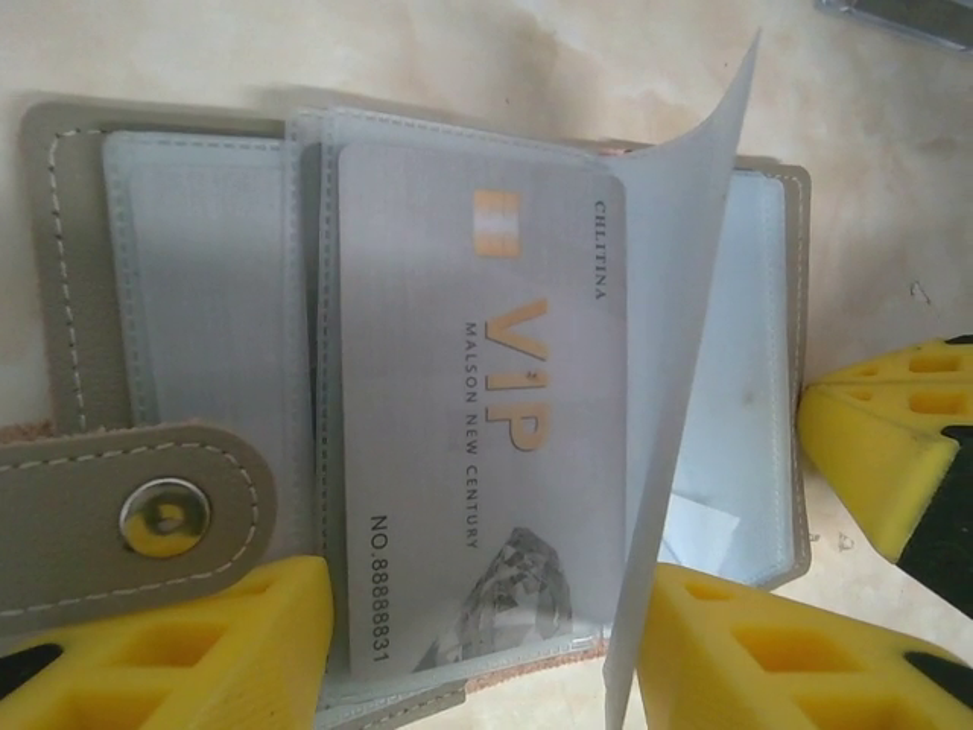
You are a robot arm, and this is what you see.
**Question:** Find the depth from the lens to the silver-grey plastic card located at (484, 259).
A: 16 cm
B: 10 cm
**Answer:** B

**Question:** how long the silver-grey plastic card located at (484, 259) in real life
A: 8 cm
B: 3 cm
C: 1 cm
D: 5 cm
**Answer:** A

